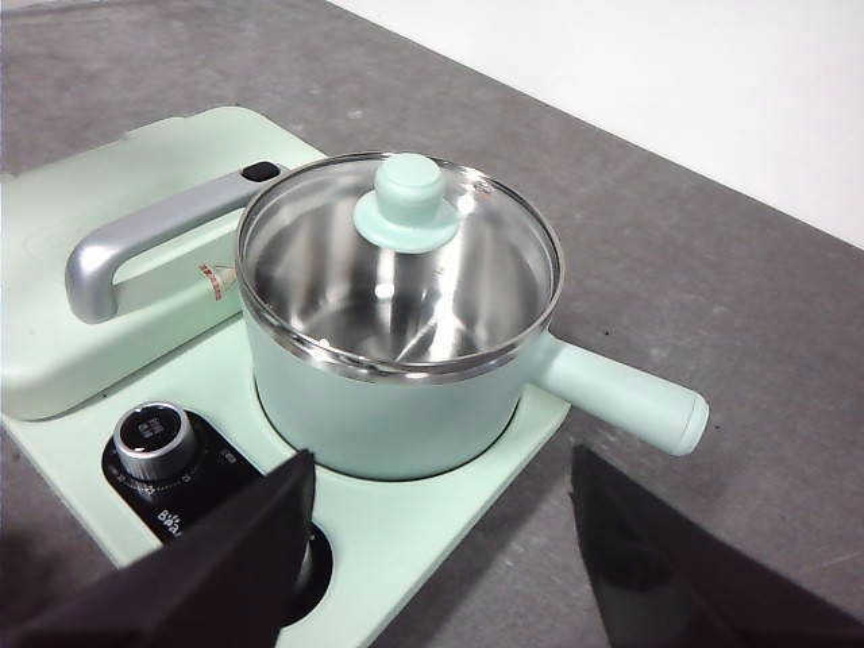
If you walked around to the far side and faced the camera, would the dial be on your right or left relative to the lid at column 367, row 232?
right
Reading the picture upward from its lower edge, which comes last, the lid or the dial?
the lid
If a robot misplaced the dial onto the lid's location, which direction in the image fixes it, right or left?
left
